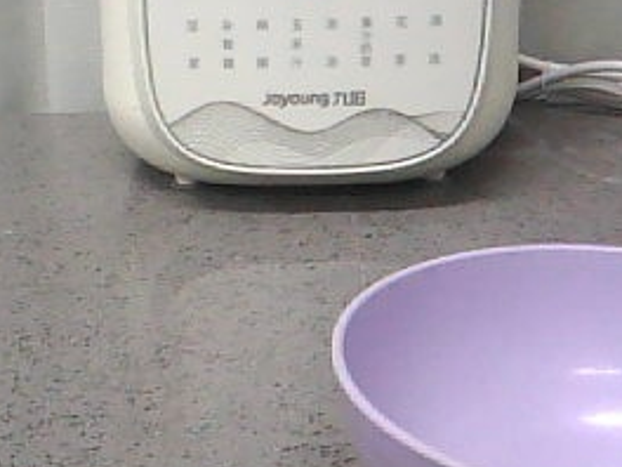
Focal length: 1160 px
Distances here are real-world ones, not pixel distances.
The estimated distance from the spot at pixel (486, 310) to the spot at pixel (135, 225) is 23.0 centimeters.
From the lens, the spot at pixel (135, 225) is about 53.5 centimeters away.
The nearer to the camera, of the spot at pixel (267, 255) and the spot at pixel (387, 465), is the spot at pixel (387, 465).
